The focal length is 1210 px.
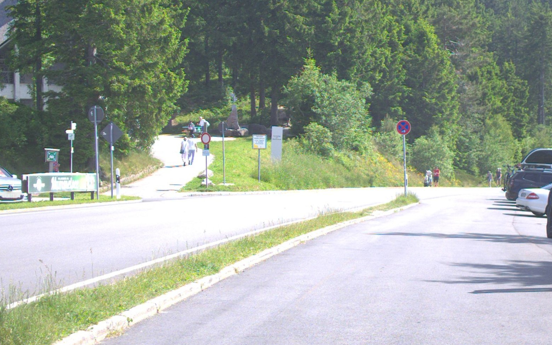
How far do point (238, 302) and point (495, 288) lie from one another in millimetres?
3614

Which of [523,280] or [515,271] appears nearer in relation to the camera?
[523,280]

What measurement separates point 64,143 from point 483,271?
44.2 metres

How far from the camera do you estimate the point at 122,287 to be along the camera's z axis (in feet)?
41.5

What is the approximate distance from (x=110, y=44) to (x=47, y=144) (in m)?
6.74

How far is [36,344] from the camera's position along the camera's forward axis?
8.78 metres

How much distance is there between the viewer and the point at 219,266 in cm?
1503

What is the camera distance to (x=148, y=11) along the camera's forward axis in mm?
58999

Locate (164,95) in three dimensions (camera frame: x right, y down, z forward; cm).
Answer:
(-538, -370, 5855)

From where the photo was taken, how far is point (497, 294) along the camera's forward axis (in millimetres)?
13742

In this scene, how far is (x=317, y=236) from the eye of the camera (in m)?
22.6

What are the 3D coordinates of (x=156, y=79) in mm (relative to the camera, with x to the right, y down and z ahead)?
(-5831, -4518, 59051)

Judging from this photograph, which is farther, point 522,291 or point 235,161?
point 235,161

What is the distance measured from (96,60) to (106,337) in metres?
56.9

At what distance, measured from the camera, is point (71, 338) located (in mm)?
9424

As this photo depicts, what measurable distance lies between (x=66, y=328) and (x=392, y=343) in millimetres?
2689

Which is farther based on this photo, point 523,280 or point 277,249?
point 277,249

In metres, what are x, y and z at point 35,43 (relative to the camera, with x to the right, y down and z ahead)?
(-14.07, -7.47, 70.91)

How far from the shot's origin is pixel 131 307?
36.7 feet

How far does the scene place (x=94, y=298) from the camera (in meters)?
11.3

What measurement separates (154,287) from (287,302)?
56.6 inches

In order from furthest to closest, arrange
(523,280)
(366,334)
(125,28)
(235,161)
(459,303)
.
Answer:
(235,161)
(125,28)
(523,280)
(459,303)
(366,334)

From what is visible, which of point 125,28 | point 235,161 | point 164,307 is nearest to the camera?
point 164,307
